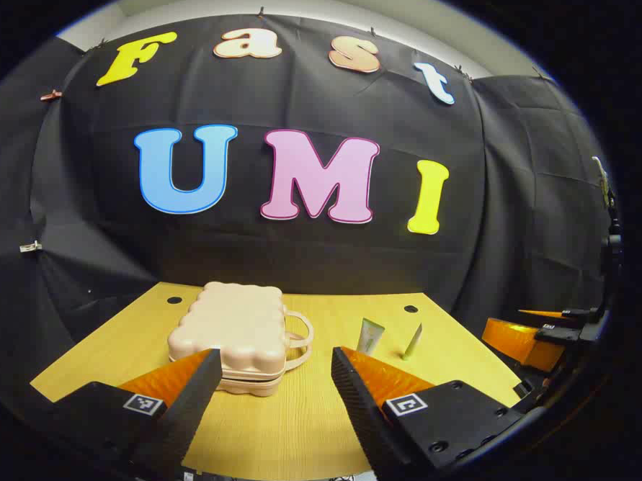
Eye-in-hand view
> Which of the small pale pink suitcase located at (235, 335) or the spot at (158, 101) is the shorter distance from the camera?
The small pale pink suitcase located at (235, 335)
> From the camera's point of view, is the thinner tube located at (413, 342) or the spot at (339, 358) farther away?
The thinner tube located at (413, 342)
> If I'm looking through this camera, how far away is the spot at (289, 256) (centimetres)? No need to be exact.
About 75 centimetres
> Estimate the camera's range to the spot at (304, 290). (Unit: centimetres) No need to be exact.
About 82 centimetres
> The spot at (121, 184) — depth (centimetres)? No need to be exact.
About 52 centimetres
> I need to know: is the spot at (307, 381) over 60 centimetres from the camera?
No
